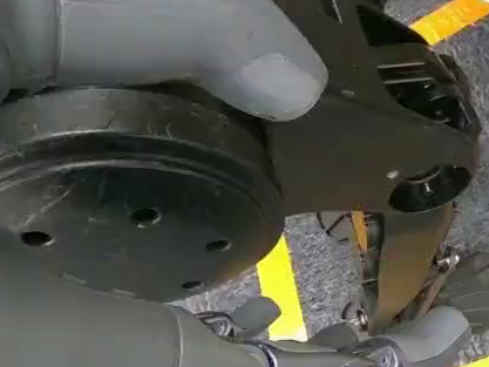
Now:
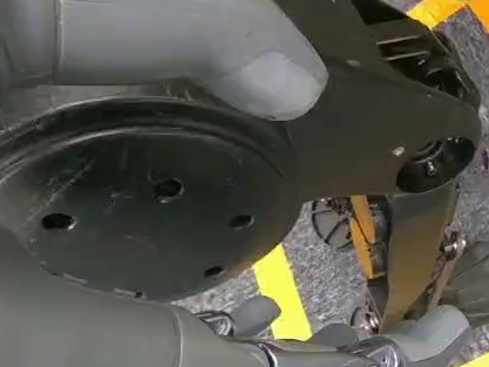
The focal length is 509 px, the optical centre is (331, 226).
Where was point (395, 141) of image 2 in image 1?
[389, 166]
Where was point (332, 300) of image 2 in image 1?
[327, 291]
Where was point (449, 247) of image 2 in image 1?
[442, 262]
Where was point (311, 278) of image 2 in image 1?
[309, 267]
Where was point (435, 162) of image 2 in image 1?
[432, 184]
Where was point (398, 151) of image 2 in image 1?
[392, 174]
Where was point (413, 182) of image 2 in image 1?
[407, 201]
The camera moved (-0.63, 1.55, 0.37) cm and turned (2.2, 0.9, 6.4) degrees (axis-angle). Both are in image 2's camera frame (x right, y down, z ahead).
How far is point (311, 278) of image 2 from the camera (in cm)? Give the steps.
Same point in image 1: (309, 267)
Lens distortion: small
Corrected for the turn = (309, 267) rotated by (-2.2, -0.9, -6.4) degrees = (307, 289)
Disparity in y = 289 − 278 = 11 px
Pixels from centre = 289 − 226 = 63 px
Depth = (focal length × move down − pixels from centre × move ahead) ÷ disparity = (509 × 1.55 − 63 × 0.37) ÷ 11 = (788.95 − 23.31) ÷ 11 = 765.64 ÷ 11 = 69.6 cm
